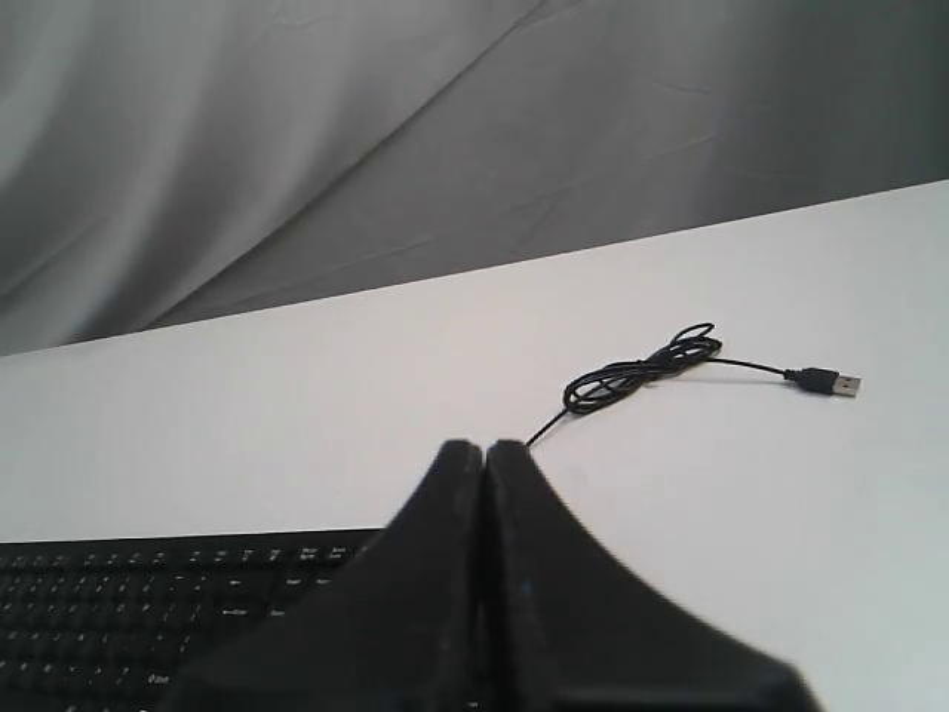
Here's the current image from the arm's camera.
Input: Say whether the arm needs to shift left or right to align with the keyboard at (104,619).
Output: left
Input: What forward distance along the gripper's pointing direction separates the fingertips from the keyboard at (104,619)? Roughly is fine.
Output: approximately 9 in
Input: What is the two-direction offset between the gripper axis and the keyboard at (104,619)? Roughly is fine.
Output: left 8 in / down 9 in
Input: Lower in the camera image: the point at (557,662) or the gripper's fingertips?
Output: the point at (557,662)
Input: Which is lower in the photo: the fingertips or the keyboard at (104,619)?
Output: the keyboard at (104,619)
